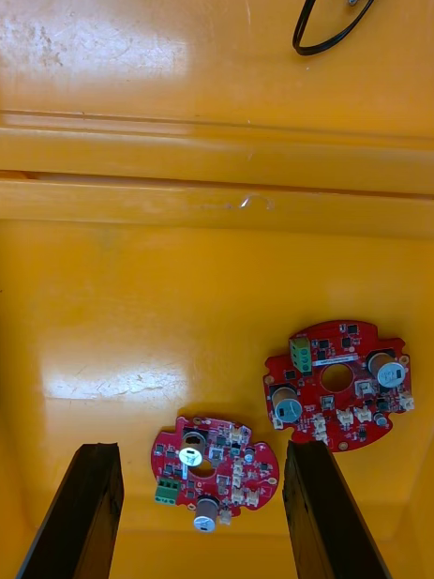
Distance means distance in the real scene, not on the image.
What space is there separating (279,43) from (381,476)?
0.953 feet

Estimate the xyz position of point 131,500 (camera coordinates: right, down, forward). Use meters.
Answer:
(-0.066, 0.162, 0.283)

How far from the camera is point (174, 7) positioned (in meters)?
0.160

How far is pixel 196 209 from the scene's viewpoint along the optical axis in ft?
0.432

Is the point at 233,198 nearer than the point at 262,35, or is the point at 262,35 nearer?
the point at 233,198

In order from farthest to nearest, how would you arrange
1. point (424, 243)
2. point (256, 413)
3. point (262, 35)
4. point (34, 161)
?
point (256, 413) > point (424, 243) > point (262, 35) > point (34, 161)

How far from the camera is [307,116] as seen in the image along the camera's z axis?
17.9 cm

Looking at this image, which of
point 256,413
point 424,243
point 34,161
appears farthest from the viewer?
point 256,413

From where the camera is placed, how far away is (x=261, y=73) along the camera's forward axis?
17.1cm

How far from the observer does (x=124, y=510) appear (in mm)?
288

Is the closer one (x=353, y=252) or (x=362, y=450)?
(x=353, y=252)

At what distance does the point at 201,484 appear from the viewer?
26.6 cm

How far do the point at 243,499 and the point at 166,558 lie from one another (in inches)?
3.61

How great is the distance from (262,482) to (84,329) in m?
0.161

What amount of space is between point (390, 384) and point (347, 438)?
0.173 feet

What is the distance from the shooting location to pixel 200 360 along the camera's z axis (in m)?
0.233

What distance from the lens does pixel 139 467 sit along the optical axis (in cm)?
26.9

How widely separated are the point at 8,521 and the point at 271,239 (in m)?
0.278

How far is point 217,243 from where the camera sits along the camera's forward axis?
20.3 centimetres

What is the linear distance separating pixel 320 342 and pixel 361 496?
0.149 meters

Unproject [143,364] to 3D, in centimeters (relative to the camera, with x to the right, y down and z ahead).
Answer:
(-4.6, 4.7, 23.4)

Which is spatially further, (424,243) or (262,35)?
(424,243)

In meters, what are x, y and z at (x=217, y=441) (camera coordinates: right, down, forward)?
(0.000, 0.101, 0.247)
